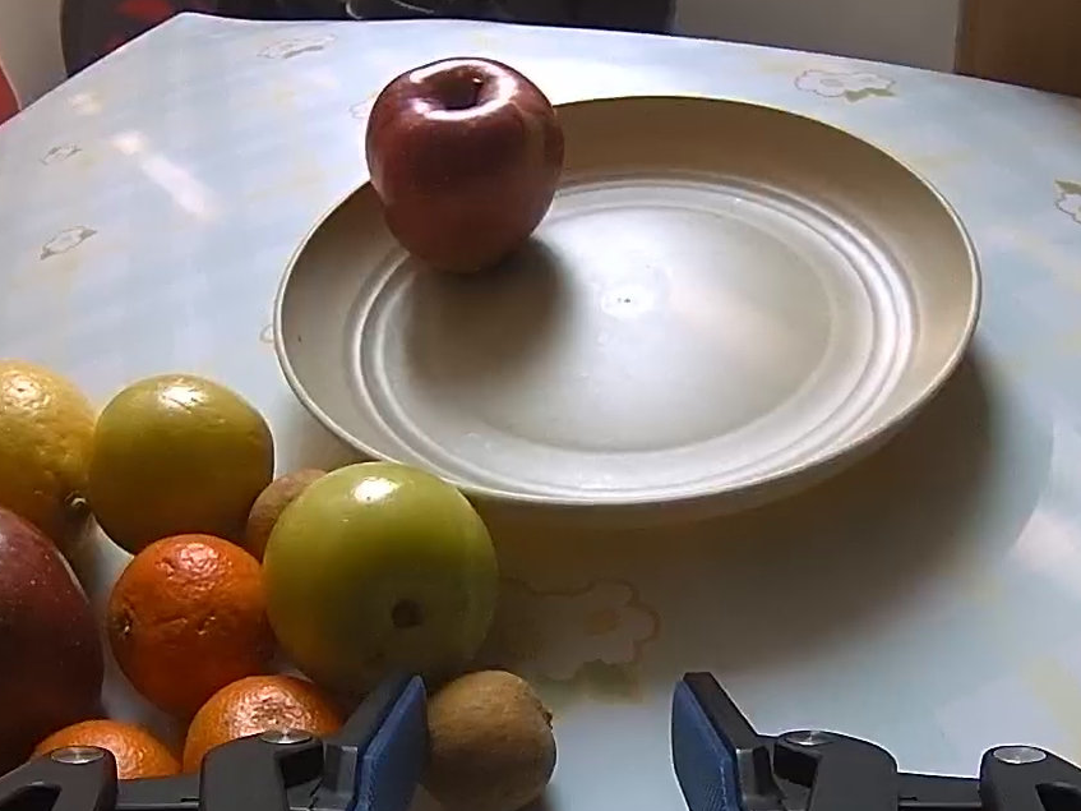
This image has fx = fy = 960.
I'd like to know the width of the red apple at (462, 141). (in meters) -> It's about 0.058m across.
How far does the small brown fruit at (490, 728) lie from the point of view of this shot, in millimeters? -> It's 166mm away.
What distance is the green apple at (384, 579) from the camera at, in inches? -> Roughly 6.8in from the viewpoint.
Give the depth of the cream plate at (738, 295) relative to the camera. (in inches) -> Approximately 10.7in.
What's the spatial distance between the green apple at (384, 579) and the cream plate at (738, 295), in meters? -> ~0.149m
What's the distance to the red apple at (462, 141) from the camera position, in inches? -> Its depth is about 10.2in.
